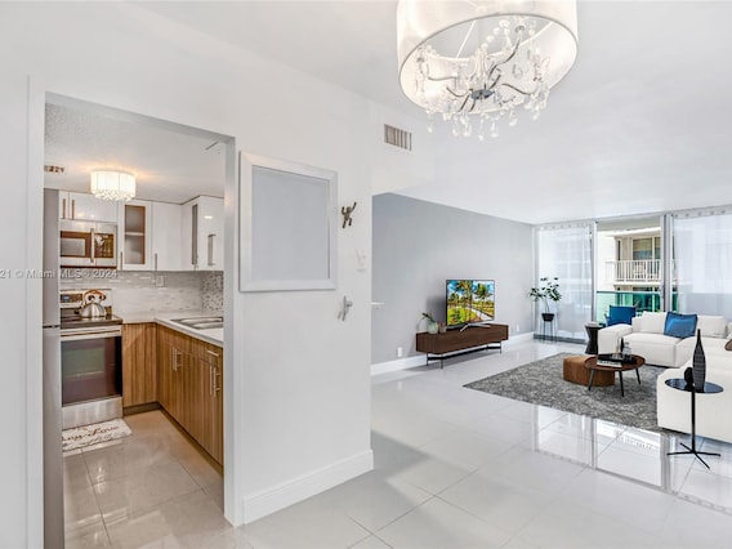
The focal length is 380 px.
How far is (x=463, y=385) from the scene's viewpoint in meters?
4.75

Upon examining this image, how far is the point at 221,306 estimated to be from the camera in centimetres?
462

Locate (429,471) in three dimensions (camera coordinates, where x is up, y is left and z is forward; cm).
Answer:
(-135, -44, 263)

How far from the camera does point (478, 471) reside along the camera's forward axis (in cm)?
263

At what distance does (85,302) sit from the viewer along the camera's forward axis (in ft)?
13.0

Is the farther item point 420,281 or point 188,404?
point 420,281

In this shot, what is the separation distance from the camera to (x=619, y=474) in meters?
2.59

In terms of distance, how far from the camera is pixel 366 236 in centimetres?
265

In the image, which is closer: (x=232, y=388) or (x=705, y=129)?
(x=232, y=388)

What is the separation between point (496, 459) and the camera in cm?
281

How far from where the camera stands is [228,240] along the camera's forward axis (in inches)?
81.9

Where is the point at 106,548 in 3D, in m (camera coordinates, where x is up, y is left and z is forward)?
(-1.35, 1.28, 1.88)

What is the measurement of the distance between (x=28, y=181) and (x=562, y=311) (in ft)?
29.0

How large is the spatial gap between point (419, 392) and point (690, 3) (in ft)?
12.7

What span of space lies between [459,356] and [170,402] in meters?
4.50

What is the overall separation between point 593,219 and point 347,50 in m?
7.39

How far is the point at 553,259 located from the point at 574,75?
6.93 m

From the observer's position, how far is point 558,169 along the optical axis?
4266 millimetres

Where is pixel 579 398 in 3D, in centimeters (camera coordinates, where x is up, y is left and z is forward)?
(-136, -233, 420)

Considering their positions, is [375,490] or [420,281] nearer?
[375,490]

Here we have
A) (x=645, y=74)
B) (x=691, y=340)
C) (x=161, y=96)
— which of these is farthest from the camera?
(x=691, y=340)

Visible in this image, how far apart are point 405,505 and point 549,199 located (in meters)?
5.16

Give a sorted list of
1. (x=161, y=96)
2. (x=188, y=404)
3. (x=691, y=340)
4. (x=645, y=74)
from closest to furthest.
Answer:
1. (x=161, y=96)
2. (x=645, y=74)
3. (x=188, y=404)
4. (x=691, y=340)
